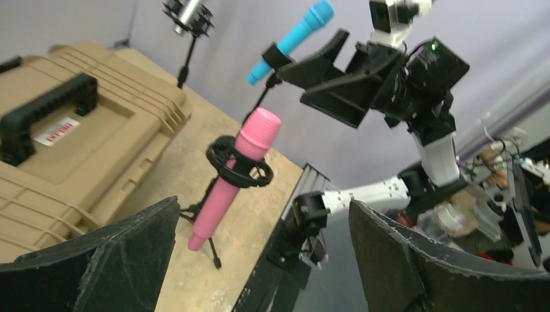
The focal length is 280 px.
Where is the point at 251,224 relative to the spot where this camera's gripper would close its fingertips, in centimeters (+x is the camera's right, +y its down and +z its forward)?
(-6.0, 13.9, 54.1)

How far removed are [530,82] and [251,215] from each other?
0.73 metres

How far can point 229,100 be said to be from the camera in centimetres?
93.8

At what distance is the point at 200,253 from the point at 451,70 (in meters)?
0.54

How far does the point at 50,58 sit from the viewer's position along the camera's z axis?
0.43 meters

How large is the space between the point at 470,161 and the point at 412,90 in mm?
482

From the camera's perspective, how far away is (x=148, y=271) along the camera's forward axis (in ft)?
0.36

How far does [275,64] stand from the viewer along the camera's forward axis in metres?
0.61

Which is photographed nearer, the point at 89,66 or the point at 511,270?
the point at 511,270

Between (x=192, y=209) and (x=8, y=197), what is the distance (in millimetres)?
305

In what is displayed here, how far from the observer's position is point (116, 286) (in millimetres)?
88

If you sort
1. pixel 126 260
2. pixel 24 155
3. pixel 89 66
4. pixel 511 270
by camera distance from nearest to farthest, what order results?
pixel 511 270 < pixel 126 260 < pixel 24 155 < pixel 89 66

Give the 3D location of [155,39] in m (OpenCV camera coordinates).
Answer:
(-0.411, -0.391, 0.915)

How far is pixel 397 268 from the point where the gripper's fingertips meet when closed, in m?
0.08

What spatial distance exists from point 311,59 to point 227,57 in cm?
54.2

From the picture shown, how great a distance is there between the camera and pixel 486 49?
664 mm

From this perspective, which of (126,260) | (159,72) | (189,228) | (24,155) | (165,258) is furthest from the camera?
(159,72)

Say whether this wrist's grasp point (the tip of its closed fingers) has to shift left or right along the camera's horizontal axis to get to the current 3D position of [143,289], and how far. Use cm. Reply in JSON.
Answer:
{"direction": "left", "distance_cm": 4.4}

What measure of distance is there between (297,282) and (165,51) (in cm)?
81.9

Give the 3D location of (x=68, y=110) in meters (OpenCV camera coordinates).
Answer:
(-0.310, -0.071, 0.405)

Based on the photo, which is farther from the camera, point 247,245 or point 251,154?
point 247,245

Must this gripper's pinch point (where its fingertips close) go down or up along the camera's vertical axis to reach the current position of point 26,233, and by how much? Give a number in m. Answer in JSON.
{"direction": "down", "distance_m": 0.051}

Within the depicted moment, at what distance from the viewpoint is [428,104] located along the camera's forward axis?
0.41 metres

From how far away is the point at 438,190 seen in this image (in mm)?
595

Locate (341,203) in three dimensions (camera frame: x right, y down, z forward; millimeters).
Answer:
(139, 100, 624)

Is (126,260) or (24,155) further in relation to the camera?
(24,155)

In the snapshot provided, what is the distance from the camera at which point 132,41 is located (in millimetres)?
943
